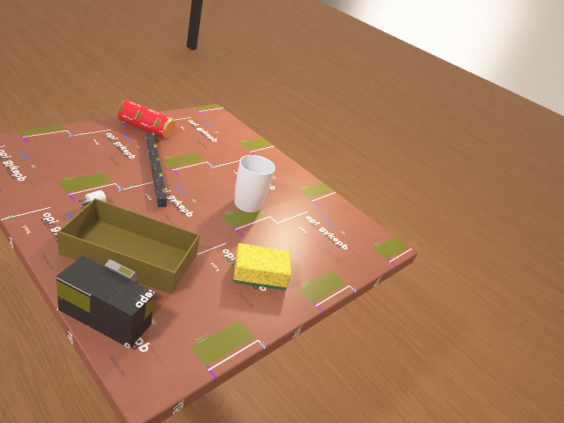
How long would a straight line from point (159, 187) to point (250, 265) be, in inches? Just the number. 11.1
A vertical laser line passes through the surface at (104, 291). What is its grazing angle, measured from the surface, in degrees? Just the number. 90
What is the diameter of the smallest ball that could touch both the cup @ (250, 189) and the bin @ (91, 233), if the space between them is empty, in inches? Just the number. 6.7
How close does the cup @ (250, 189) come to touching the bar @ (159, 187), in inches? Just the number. 5.5
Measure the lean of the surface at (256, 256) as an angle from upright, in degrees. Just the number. 90
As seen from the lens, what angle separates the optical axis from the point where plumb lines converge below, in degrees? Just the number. 55
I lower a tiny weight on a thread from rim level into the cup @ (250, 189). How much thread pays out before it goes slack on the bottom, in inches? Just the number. 3.8
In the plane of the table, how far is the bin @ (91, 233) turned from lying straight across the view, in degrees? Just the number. 14
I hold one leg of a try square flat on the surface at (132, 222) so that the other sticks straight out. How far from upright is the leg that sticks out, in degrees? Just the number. 90
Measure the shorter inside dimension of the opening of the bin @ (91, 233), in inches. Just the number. 3.9
